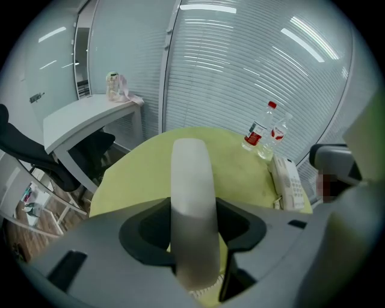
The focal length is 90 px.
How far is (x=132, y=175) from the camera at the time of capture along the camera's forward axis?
18.9 cm

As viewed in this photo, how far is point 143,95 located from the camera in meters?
0.514

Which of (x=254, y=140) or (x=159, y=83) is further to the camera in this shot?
(x=159, y=83)

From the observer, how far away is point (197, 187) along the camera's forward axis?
8.9 cm

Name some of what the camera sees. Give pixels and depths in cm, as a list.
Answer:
- handset (191, 193): 8.4 cm

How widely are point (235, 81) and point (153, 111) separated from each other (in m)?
0.539

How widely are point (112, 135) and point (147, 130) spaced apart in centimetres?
33.1

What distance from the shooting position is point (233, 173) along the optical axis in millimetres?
263

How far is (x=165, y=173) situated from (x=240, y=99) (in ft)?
1.672

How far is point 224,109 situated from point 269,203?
489 millimetres

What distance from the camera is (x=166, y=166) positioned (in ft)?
0.762

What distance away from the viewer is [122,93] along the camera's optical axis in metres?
0.423

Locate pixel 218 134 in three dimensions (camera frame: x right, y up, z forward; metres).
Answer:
(0.119, 0.088, 0.413)

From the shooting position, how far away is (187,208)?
0.076 m

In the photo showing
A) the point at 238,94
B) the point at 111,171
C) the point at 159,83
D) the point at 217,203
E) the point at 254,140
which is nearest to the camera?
the point at 217,203

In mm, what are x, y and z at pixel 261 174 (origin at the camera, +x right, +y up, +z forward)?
(257, -76, 285)

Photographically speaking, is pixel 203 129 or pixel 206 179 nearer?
pixel 206 179

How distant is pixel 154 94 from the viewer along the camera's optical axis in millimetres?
496
